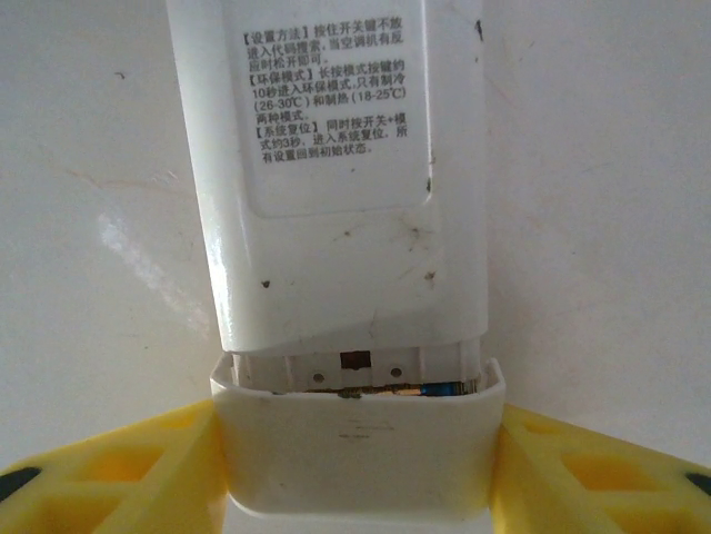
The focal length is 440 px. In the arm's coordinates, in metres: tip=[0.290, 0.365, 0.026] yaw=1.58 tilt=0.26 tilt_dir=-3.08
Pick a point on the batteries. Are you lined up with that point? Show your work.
Batteries: at (444, 388)
Going straight down, the gripper lands at: (359, 423)
Gap right in the picture: about 0.016 m
Gap up in the picture: about 0.013 m
Picture right, in the arm's axes = (cos(yaw), sin(yaw)) = (cos(1.58), sin(1.58)) = (-0.009, 1.000)
Picture up, in the arm's axes = (-sin(yaw), cos(yaw)) = (-1.000, -0.009)
Move = gap right * picture right + gap up * picture up = 0.016 * (-0.009, 1.000) + 0.013 * (-1.000, -0.009) = (-0.013, 0.016) m
Target = tip + move = (0.290, 0.365) + (-0.013, 0.016) = (0.277, 0.381) m
Length of the move = sqrt((-0.013)^2 + 0.016^2) = 0.021 m
Lined up (within 0.02 m)? 0.021 >= 0.02, so no
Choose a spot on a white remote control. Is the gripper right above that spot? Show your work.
White remote control: at (333, 167)
Going straight down, the gripper lands at: (359, 423)
Gap right in the picture: about -0.005 m
Gap up in the picture: about 0.054 m
Picture right, in the arm's axes = (cos(yaw), sin(yaw)) = (cos(1.58), sin(1.58)) = (-0.009, 1.000)
Picture up, in the arm's axes = (-sin(yaw), cos(yaw)) = (-1.000, -0.009)
Move = gap right * picture right + gap up * picture up = -0.005 * (-0.009, 1.000) + 0.054 * (-1.000, -0.009) = (-0.054, -0.005) m
Target = tip + move = (0.290, 0.365) + (-0.054, -0.005) = (0.236, 0.360) m
Length of the move = sqrt((-0.054)^2 + (-0.005)^2) = 0.054 m
Lined up (within 0.02 m)? 0.054 >= 0.02, so no
